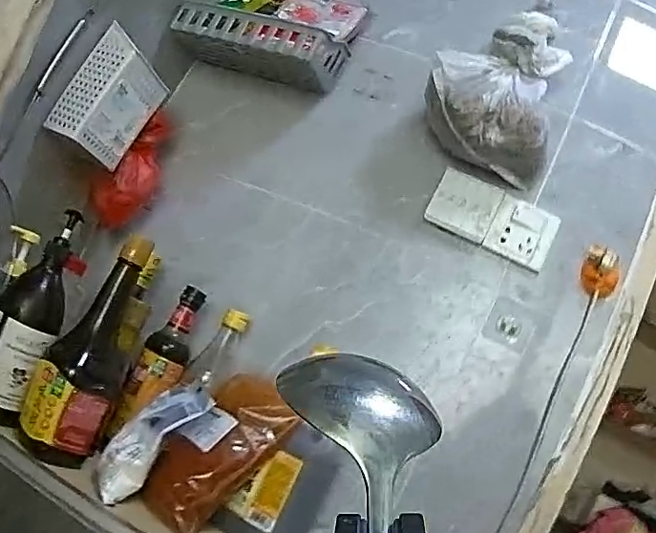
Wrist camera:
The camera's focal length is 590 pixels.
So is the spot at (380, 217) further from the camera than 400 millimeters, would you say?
yes
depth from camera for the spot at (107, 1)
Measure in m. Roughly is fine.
0.68 meters
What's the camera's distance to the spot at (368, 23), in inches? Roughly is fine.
35 inches
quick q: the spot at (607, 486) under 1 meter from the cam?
no
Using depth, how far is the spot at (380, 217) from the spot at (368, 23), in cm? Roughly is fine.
35 centimeters
